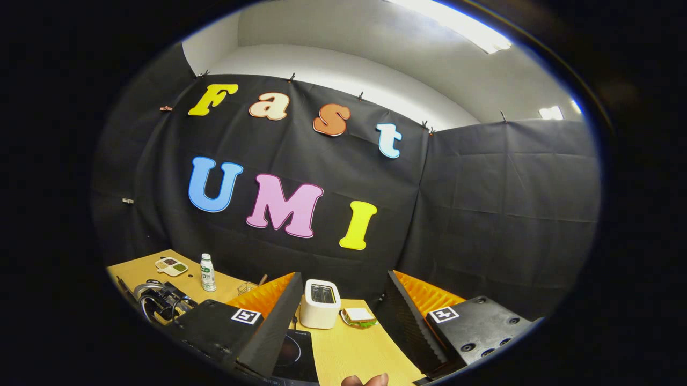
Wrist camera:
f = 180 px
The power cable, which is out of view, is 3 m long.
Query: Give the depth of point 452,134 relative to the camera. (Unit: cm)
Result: 105.0
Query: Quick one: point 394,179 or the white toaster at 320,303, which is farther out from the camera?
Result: point 394,179
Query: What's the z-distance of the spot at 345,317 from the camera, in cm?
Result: 52.5
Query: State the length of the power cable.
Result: 3 m
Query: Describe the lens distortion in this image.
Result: Strong fisheye distortion with dark, rounded borders
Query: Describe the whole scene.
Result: A wide fisheye view shows a light wooden table with a white appliance, a white bottle and a few other small items on it. Two dark gripper jaws with orange inner surfaces reach in from the bottom. Behind the table, black cloth covers the walls, with large colourful letters spelling "Fast UMI".
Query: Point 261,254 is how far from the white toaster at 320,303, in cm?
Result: 52.2
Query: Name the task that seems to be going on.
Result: Unclear; the gripper is open over a tabletop
